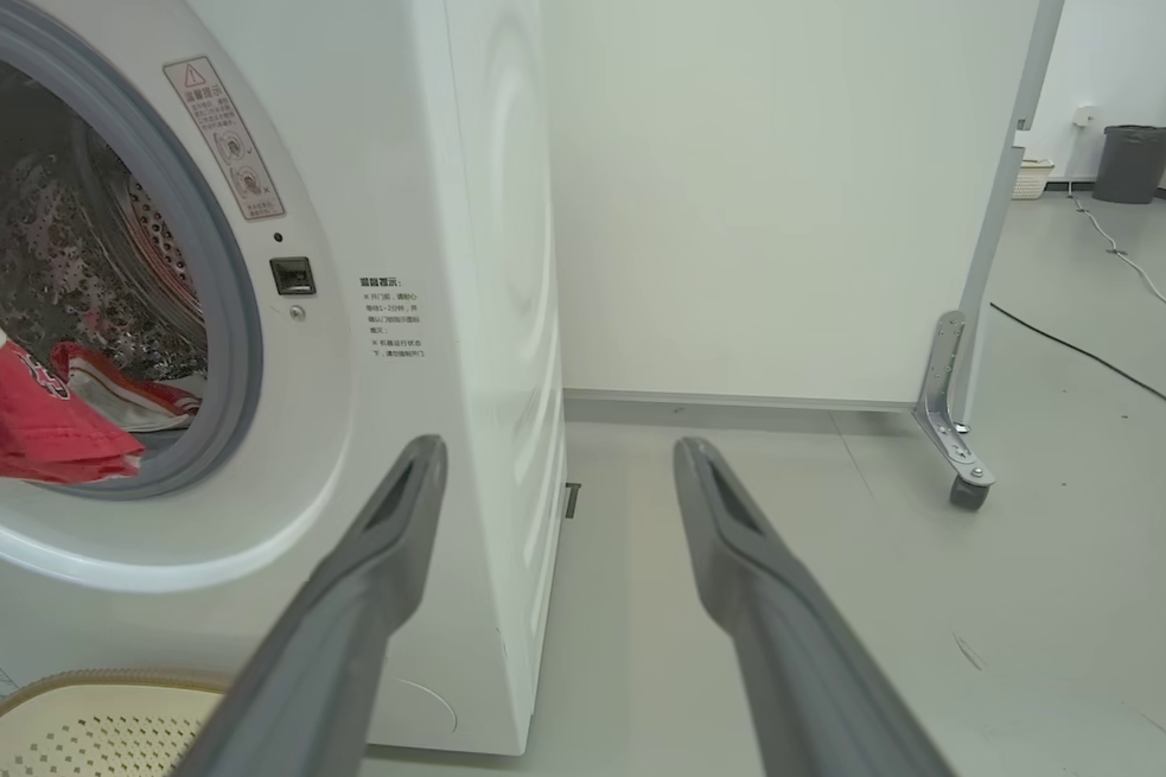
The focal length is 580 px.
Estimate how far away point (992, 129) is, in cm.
69.5
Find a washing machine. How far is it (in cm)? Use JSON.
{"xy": [212, 165], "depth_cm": 29.4}
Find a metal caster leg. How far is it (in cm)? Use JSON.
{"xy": [972, 476], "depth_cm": 78.6}
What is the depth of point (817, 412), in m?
1.051
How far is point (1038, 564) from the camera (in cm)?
71.2
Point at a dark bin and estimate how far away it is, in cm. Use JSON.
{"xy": [1140, 144], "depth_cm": 226.1}
